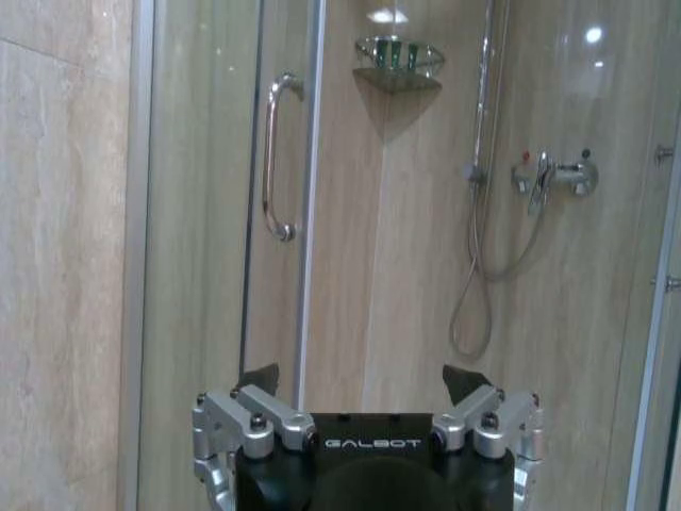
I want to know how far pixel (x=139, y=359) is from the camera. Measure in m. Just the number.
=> 0.664
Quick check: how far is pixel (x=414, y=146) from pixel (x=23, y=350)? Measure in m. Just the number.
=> 1.048
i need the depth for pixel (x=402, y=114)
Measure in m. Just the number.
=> 1.186
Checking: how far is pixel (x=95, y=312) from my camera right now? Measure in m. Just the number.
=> 0.641
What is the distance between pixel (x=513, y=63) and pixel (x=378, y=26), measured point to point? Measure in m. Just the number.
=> 0.435
